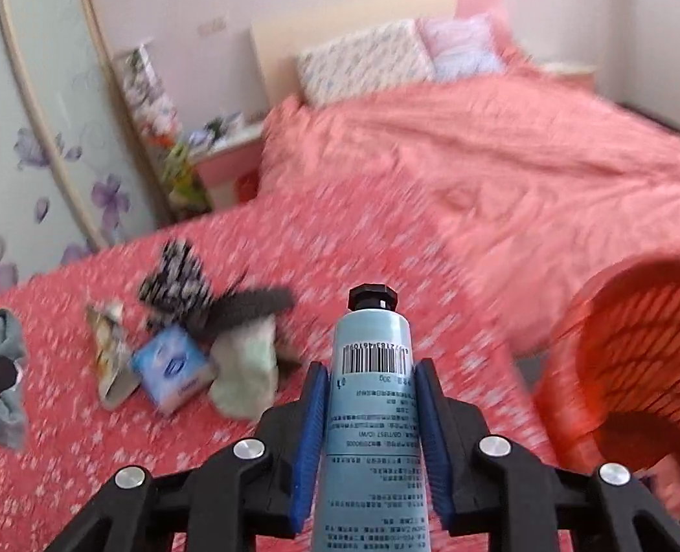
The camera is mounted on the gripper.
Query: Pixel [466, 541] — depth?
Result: It's roughly 15.5cm from the lens.
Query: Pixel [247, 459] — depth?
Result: It's roughly 7.4cm from the lens.
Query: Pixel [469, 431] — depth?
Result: It's roughly 8.1cm from the lens.
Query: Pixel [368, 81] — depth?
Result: It's roughly 184.4cm from the lens.
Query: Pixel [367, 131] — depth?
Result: It's roughly 147.3cm from the lens.
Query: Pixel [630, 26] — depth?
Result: It's roughly 186.3cm from the lens.
